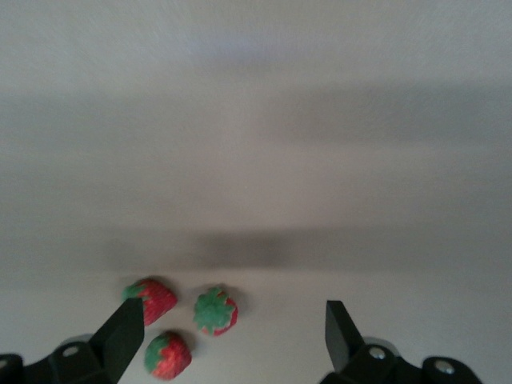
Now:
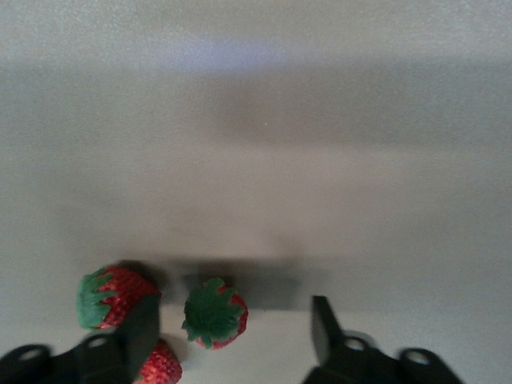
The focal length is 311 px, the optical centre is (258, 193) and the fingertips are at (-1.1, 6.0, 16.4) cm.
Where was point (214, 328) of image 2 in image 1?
[214, 322]
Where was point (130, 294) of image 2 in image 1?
[158, 301]
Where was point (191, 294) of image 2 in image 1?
[199, 299]
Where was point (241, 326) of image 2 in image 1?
[233, 319]
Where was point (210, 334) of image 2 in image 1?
[212, 326]
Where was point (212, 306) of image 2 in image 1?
[213, 306]
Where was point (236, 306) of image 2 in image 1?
[229, 306]
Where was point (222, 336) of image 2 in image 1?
[220, 327]
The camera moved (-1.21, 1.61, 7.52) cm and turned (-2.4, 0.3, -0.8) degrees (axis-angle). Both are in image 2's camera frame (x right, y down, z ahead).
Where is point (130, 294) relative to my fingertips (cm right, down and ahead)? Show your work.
Same point in image 1: (158, 301)
Lens distortion: small
With the camera's turn undone = (158, 301) rotated by (2.4, -0.3, 0.8) degrees = (156, 285)
Parallax in x = 156 - 130 = 26 px
Pixels from centre = 156 - 258 = -102 px
Depth = (focal length × move right - pixels from centre × move ahead) / parallax = (311 × (-1.21) - (-102) × 7.52) / 26 = (-376.31 - (-767.04)) / 26 = 390.73 / 26 = 15.0 cm
Right of the camera = (x - centre x) × depth / focal length = (130 - 258) × 15.0 / 311 = -6.2 cm
Down from the camera = (y - centre y) × depth / focal length = (294 - 193) × 15.0 / 311 = 4.9 cm
Offset = (right, down, depth) - fingertips = (-6.2, 4.9, 15.0) - (-1.1, 6.0, 16.4) = (-5.1, -1.1, -1.4) cm
Between the fingers? no
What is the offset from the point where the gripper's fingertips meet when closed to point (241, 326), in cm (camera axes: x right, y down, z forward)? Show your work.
Same point in image 1: (233, 319)
Lens distortion: small
With the camera's turn undone = (233, 319) rotated by (2.4, -0.3, 0.8) degrees = (230, 304)
Parallax in y = 304 - 326 = -22 px
Pixels from centre = 304 - 193 = 111 px
Depth = (focal length × move down - pixels from centre × move ahead) / parallax = (311 × 1.61 - 111 × 7.52) / (-22) = (500.71 - 834.72) / (-22) = -334.01 / (-22) = 15.2 cm
Right of the camera = (x - centre x) × depth / focal length = (241 - 258) × 15.2 / 311 = -0.8 cm
Down from the camera = (y - centre y) × depth / focal length = (326 - 193) × 15.2 / 311 = 6.5 cm
Offset = (right, down, depth) - fingertips = (-0.8, 6.5, 15.2) - (-1.1, 6.0, 16.4) = (0.3, 0.5, -1.2) cm
Between the fingers? yes
